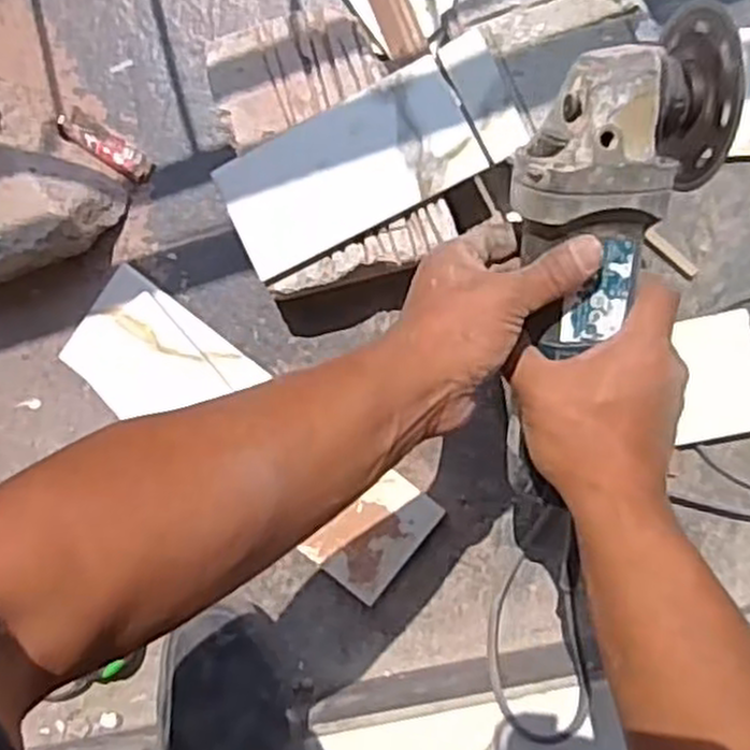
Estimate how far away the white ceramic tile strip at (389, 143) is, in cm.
61.0
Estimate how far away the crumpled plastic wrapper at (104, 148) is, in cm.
72.2
